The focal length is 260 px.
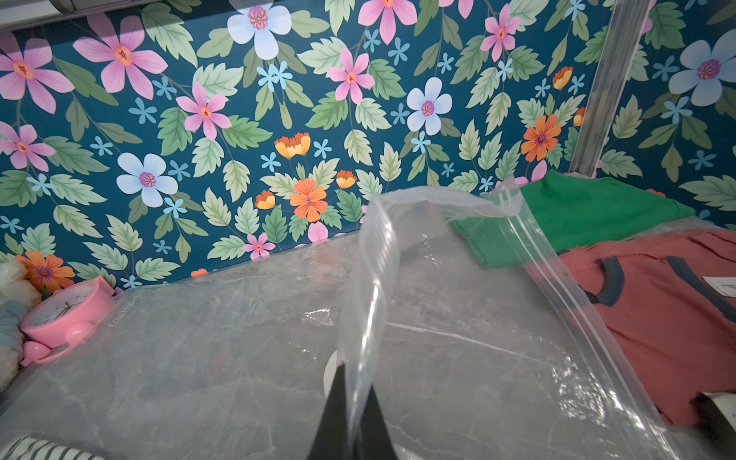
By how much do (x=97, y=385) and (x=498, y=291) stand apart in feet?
1.75

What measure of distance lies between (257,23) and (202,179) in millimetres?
241

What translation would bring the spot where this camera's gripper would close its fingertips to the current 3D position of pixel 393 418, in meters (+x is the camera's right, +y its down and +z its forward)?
(0.036, 0.116, 0.148)

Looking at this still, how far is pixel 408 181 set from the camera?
1.658ft

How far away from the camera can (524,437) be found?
0.21 meters

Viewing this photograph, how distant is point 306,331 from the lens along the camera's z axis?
1.125 ft

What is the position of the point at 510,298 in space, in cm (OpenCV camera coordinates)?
(19.7, 7.9, 32.6)

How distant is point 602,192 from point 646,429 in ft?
1.09

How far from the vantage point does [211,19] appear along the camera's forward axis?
34.7 centimetres

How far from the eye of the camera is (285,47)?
1.237ft

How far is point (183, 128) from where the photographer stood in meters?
0.40

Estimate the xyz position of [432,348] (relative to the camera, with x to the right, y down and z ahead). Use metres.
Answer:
(0.087, 0.124, 0.291)

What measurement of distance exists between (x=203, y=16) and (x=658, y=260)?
2.076 ft

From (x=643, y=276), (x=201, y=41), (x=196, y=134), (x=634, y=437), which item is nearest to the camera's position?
(x=634, y=437)

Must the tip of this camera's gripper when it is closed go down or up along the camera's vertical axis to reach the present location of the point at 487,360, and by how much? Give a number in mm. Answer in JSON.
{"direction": "down", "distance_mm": 77}

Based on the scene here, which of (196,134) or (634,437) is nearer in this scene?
(634,437)

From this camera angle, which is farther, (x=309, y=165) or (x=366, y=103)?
(x=309, y=165)

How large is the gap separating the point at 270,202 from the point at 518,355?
0.43 metres

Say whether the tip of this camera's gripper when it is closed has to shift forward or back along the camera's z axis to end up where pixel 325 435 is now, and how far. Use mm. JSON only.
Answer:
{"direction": "back", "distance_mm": 30}

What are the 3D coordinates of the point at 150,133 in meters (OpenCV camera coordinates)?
(-0.316, -0.142, 0.394)

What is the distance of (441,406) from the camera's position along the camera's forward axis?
244 mm

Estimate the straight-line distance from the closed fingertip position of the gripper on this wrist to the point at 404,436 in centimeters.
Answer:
18.8

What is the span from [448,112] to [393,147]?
0.11 m

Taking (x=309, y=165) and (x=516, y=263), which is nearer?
(x=516, y=263)

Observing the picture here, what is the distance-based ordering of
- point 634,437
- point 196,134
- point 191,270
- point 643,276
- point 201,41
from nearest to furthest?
point 634,437 < point 643,276 < point 201,41 < point 196,134 < point 191,270

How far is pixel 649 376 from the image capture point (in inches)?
8.73

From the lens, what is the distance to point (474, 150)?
0.50 m
